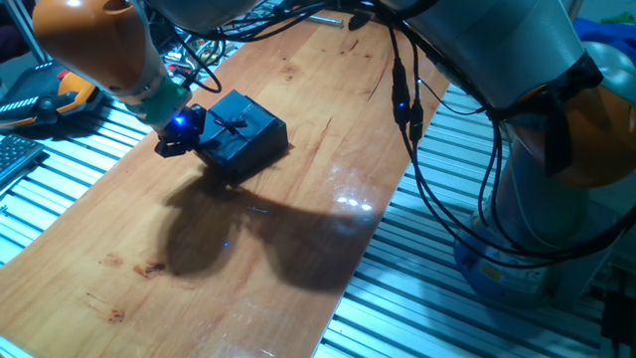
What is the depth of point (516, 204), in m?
0.671
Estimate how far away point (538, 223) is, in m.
0.655
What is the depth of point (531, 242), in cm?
67.1
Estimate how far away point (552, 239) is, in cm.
65.5
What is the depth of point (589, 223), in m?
0.655
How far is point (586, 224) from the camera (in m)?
0.653
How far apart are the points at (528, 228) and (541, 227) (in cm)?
1.7
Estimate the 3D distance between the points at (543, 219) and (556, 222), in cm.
1.9
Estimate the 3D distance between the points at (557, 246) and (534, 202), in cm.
7.3
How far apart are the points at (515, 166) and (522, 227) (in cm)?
9.0
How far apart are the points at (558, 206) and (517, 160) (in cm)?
8.6
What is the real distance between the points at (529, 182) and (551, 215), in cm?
5.5
